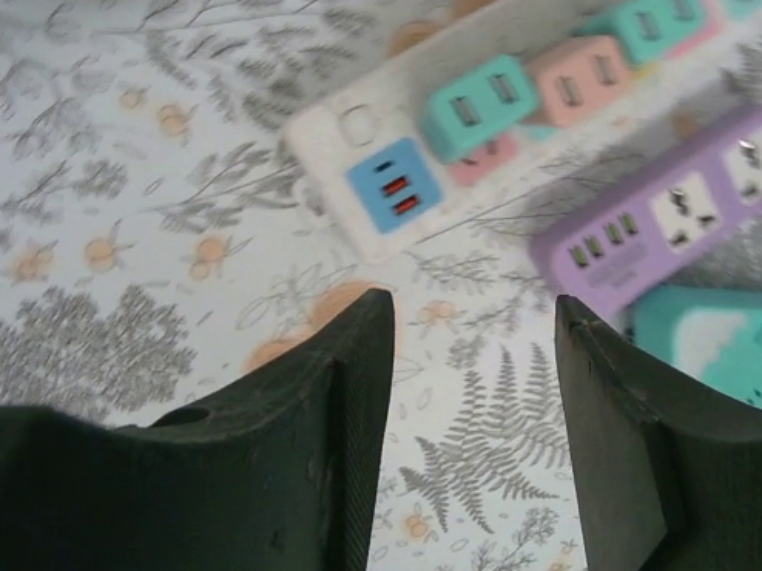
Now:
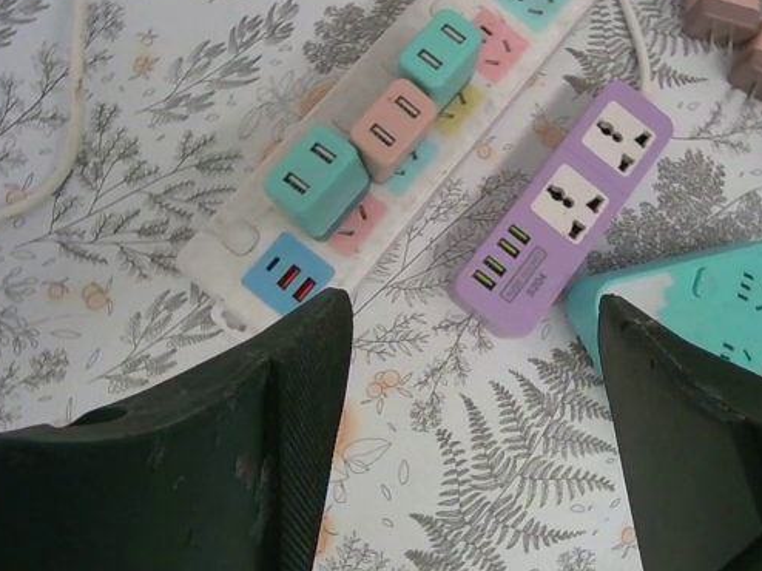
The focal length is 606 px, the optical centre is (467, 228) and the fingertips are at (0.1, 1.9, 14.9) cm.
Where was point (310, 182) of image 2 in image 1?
[483, 118]
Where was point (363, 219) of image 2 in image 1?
[489, 154]
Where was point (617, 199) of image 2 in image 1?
[729, 224]
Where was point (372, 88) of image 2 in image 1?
[550, 14]
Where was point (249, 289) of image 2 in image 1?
[350, 185]
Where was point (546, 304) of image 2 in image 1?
[623, 300]
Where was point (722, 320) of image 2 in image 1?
out of view
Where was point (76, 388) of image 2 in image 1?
[127, 211]
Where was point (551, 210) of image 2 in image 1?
[664, 211]
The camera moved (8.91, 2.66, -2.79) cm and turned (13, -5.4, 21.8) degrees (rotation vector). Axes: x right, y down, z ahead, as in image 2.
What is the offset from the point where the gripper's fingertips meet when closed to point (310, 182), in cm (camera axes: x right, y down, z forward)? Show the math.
In image 1: (483, 118)
Lens distortion: small
Corrected for the turn = (483, 118) rotated by (-13, 5.4, -21.8) degrees = (523, 245)
Disparity in x = 523 - 310 = 213 px
Pixels from centre = 523 - 467 = 56 px
Depth = (focal length * move right - pixels from centre * move ahead) / disparity = (606 * 8.91 - 56 * (-2.79)) / 213 = (5399.46 - (-156.24)) / 213 = 5555.7 / 213 = 26.1 cm
Right of the camera = (x - centre x) * depth / focal length = (310 - 467) * 26.1 / 606 = -6.8 cm
Down from the camera = (y - centre y) * depth / focal length = (182 - 228) * 26.1 / 606 = -2.0 cm
Offset = (right, down, depth) - fingertips = (-6.8, -2.0, 26.1) - (0.1, 1.9, 14.9) = (-6.9, -3.9, 11.2) cm
Is that point where the fingertips would close? no
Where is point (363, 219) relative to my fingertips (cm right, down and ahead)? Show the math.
In image 1: (489, 154)
Lens distortion: small
Corrected for the turn = (489, 154) rotated by (-13, 5.4, -21.8) degrees = (542, 275)
Disparity in x = 542 - 363 = 179 px
Pixels from centre = 542 - 467 = 75 px
Depth = (focal length * move right - pixels from centre * move ahead) / disparity = (606 * 8.91 - 75 * (-2.79)) / 179 = (5399.46 - (-209.25)) / 179 = 5608.71 / 179 = 31.3 cm
Right of the camera = (x - centre x) * depth / focal length = (363 - 467) * 31.3 / 606 = -5.4 cm
Down from the camera = (y - centre y) * depth / focal length = (219 - 228) * 31.3 / 606 = -0.5 cm
Offset = (right, down, depth) - fingertips = (-5.4, -0.5, 31.3) - (0.1, 1.9, 14.9) = (-5.5, -2.4, 16.4) cm
Is that point where the fingertips would close? no
